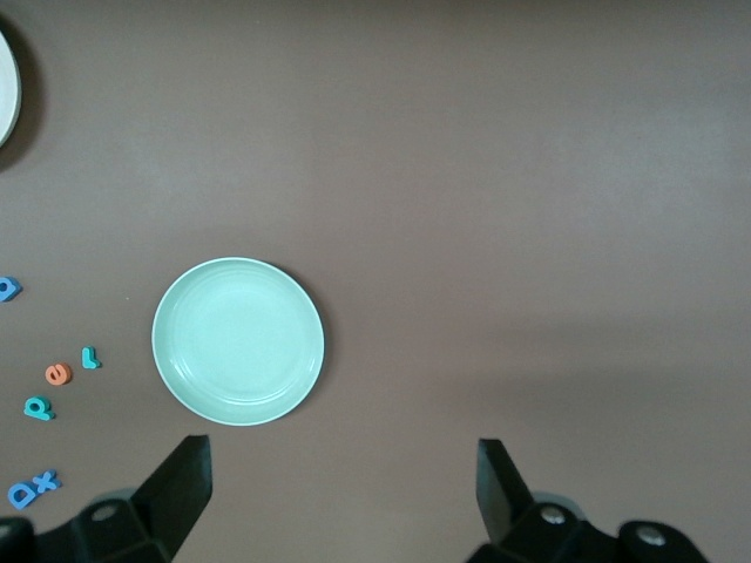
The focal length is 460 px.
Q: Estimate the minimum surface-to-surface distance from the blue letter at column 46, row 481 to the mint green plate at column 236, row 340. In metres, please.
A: 0.20 m.
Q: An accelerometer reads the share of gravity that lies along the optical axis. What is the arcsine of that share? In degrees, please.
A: 84 deg.
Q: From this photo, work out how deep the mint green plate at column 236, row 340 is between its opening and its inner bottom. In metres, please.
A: 0.02 m.
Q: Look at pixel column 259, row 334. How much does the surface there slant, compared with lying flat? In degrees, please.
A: 1 deg.
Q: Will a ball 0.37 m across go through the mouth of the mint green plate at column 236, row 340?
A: No.
